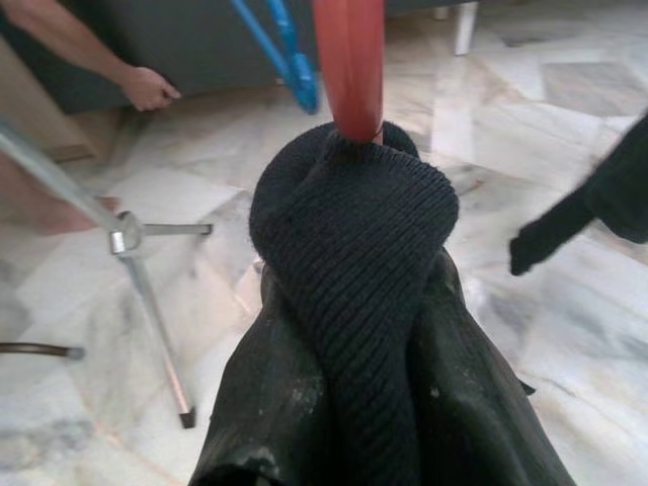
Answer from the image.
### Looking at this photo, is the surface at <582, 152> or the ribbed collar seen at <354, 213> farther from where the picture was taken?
surface at <582, 152>

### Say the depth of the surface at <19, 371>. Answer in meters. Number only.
0.866

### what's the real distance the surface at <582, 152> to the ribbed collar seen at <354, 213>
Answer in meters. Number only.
1.171

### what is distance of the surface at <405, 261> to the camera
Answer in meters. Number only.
0.063

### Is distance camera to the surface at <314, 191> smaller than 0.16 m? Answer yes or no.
yes

